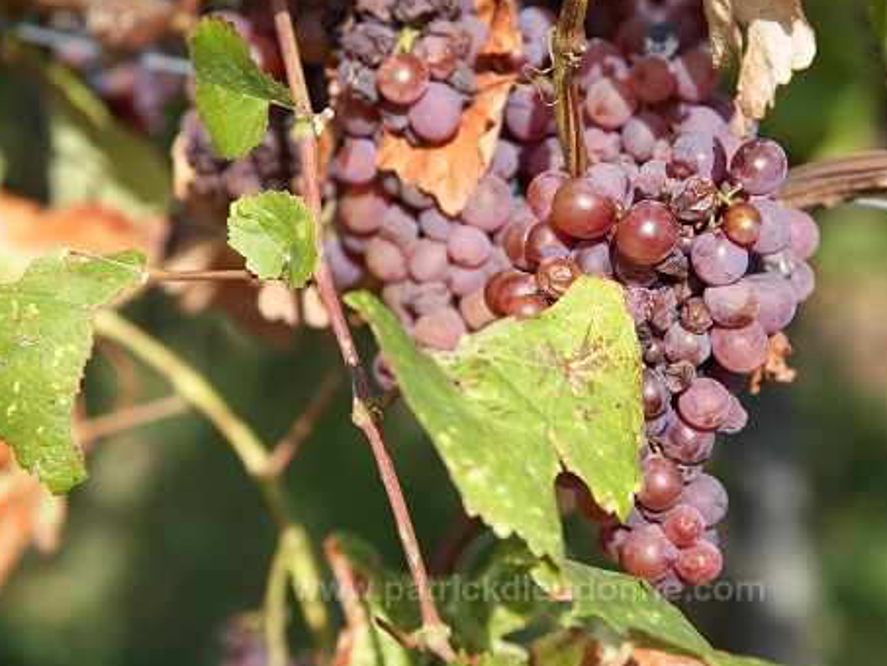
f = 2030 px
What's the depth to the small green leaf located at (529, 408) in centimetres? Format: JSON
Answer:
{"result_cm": 52.6}
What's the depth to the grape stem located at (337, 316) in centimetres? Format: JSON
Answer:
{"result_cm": 55.3}
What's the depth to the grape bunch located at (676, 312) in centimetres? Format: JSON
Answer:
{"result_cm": 55.8}
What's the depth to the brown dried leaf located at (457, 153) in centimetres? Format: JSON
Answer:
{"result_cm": 61.3}
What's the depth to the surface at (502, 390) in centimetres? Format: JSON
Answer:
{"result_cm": 52.7}
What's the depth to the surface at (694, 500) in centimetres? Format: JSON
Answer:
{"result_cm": 56.7}
